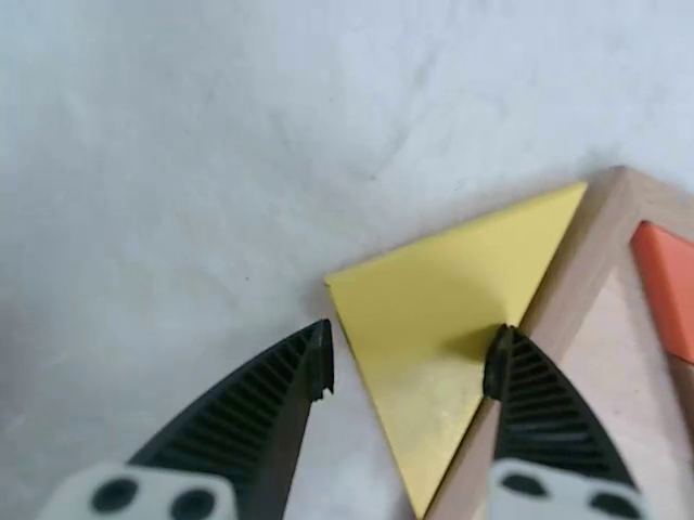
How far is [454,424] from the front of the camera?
13.3 centimetres

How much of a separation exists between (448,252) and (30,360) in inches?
4.74

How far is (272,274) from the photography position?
135 mm

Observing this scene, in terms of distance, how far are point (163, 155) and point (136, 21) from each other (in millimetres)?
35

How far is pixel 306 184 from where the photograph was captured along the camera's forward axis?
0.131m

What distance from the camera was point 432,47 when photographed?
0.409 ft

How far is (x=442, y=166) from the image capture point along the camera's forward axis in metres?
0.128

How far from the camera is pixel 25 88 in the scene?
0.129m

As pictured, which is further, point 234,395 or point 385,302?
point 385,302

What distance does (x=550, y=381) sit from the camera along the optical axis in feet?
0.334

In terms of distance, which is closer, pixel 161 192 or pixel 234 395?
pixel 234 395

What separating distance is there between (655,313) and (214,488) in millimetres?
112

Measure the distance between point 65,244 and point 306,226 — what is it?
6.6 centimetres

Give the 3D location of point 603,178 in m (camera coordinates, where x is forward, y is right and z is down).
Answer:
(0.123, 0.062, -0.021)

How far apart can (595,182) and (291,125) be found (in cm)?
8.0

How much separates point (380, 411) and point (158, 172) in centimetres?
8.8

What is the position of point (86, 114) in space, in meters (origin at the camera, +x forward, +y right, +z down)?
(0.130, -0.071, -0.039)

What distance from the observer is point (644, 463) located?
0.441 ft

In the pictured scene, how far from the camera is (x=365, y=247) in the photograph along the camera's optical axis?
133mm

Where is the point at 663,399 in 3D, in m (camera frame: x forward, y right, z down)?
(0.130, 0.082, 0.037)
